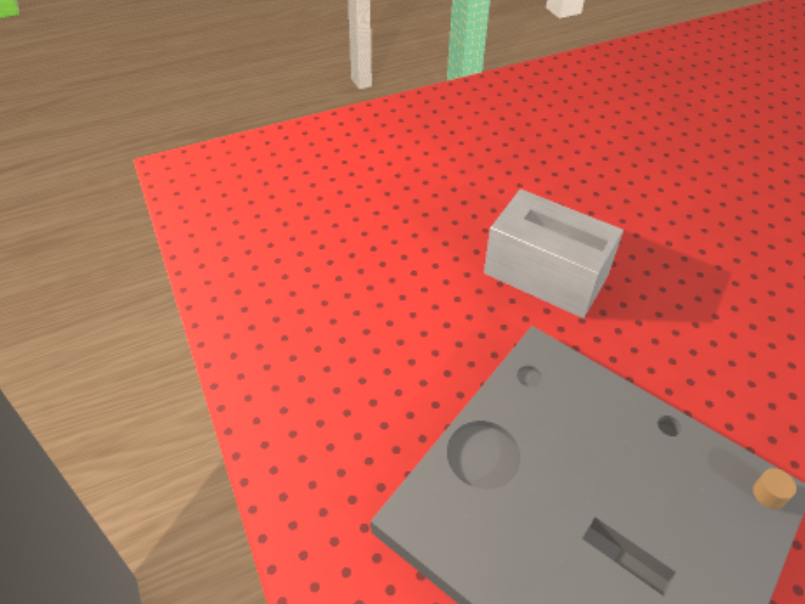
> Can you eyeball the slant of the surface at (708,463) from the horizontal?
around 0°
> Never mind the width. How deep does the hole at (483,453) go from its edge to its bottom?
around 0.7 centimeters
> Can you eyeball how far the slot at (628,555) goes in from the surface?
around 1.5 centimeters
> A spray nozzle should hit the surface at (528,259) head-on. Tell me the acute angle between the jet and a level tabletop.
around 0°
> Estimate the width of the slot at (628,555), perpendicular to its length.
around 1.7 centimeters
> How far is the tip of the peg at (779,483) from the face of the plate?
around 1.5 centimeters
